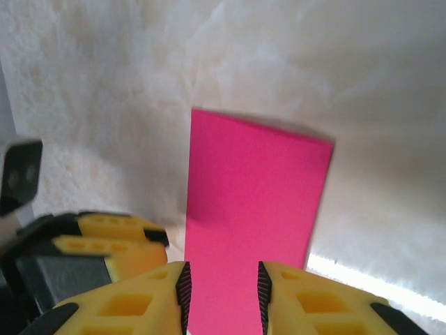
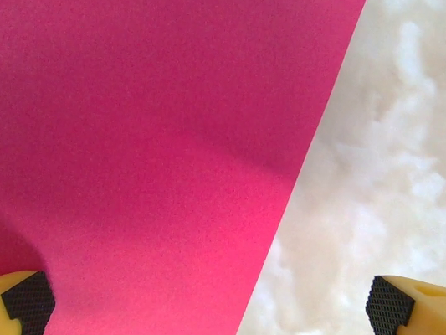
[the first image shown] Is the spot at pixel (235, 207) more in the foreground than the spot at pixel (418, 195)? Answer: No.
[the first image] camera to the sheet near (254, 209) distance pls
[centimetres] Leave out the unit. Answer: 15.9
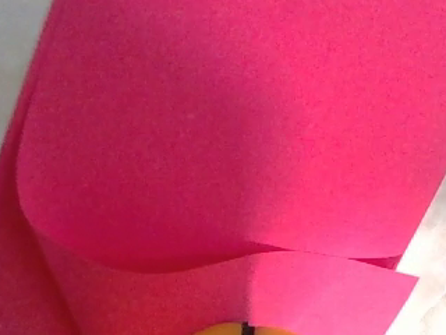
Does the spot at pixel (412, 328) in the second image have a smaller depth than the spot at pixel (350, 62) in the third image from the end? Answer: Yes.
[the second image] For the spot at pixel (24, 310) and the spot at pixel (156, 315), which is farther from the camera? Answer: spot at pixel (156, 315)
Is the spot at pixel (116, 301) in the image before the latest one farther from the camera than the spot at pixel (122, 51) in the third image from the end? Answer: No.
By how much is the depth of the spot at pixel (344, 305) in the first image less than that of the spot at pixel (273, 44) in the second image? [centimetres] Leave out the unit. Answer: 4.2
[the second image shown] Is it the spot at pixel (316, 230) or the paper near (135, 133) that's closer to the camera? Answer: paper near (135, 133)
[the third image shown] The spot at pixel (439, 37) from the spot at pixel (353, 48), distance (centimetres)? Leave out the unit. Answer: 2.7
